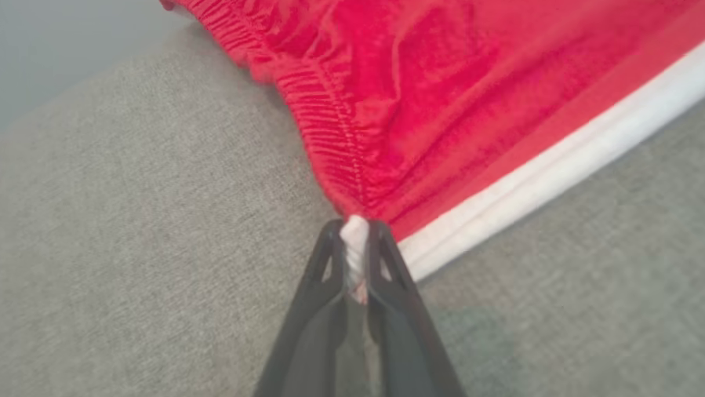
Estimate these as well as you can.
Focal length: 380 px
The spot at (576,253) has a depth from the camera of 10.4 centimetres.
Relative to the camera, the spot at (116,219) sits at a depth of 13.8 centimetres.
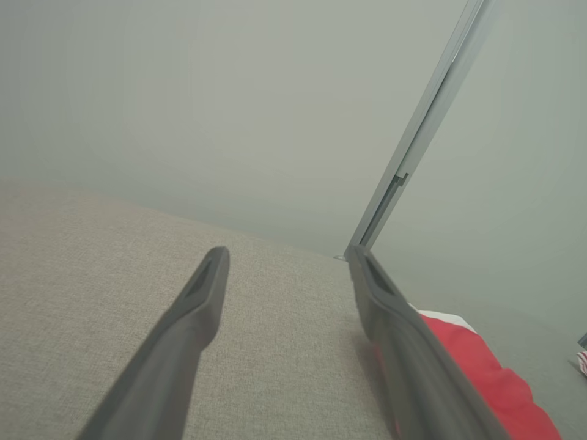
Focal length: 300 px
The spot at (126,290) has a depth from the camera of 26.3 centimetres.
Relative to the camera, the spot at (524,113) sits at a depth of 69.3 centimetres.
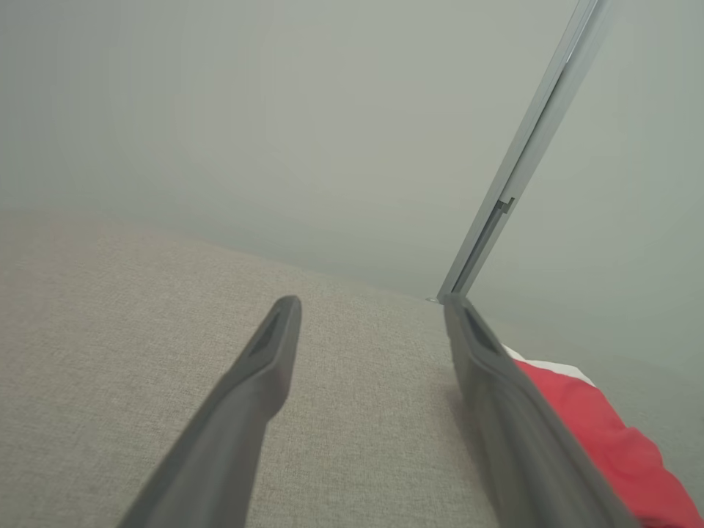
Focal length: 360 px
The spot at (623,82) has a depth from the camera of 62.0 centimetres.
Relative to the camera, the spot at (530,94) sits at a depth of 62.6 centimetres.
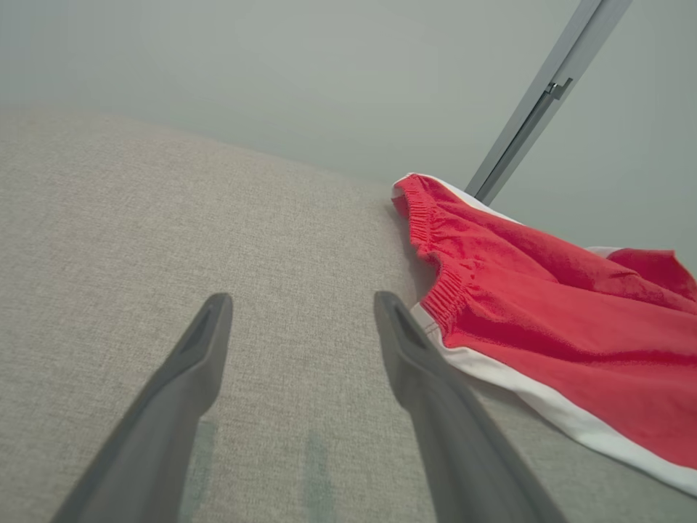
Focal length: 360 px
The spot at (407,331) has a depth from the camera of 9.2 centimetres.
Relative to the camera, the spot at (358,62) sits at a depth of 55.7 centimetres.
